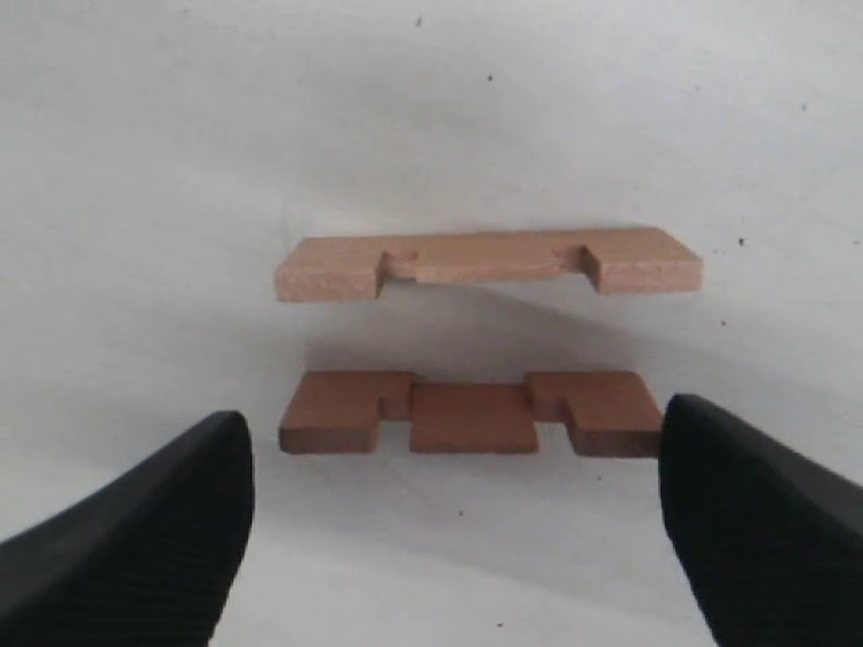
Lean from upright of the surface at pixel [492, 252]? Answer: 3 degrees
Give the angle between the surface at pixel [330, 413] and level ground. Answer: 90 degrees
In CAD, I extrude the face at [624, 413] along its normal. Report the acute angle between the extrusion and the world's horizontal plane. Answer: 1 degree
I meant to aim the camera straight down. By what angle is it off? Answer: 21 degrees
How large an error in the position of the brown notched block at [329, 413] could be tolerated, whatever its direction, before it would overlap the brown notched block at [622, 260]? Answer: 2.6 centimetres
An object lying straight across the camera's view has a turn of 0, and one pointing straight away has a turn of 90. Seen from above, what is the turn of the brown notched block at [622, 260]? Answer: 1 degree
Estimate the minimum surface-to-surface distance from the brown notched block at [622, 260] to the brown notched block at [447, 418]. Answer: 3.0 centimetres
